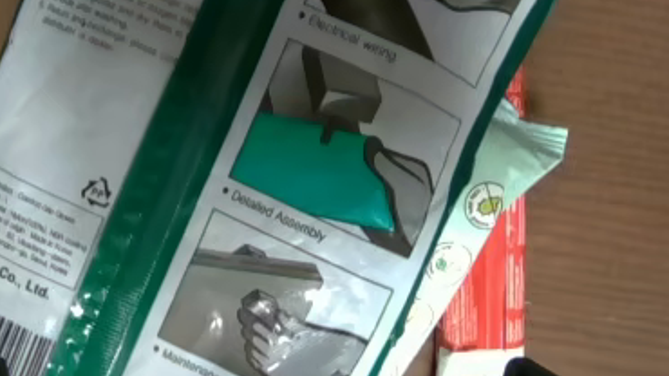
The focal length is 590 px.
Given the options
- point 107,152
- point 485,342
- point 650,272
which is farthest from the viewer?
point 650,272

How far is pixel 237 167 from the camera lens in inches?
5.84

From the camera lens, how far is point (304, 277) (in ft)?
0.50

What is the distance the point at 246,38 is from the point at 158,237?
5.6 cm

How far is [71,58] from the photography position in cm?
14.8

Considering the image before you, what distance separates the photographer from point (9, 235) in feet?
0.49

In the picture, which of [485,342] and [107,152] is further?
[485,342]

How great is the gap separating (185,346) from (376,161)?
0.07 m

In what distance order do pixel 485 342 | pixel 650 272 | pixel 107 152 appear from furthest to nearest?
pixel 650 272 → pixel 485 342 → pixel 107 152

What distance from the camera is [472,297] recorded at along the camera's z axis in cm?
18.9

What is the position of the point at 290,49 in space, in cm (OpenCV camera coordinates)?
(-1.1, -3.4, 14.6)

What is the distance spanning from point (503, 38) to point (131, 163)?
101mm

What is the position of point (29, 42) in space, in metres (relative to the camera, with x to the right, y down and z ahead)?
(-0.083, -0.040, 0.150)

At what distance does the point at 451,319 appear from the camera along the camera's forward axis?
189 millimetres

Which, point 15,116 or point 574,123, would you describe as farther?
point 574,123

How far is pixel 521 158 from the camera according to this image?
169 mm

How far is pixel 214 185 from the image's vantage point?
0.488 feet

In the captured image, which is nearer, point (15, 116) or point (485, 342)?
point (15, 116)

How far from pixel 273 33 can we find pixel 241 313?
0.07 m

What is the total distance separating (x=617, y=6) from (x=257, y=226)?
13.6cm

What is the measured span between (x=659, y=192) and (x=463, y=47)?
0.10 meters

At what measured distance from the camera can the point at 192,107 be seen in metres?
0.15

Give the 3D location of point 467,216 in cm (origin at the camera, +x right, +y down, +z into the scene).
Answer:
(3.4, 0.7, 16.3)
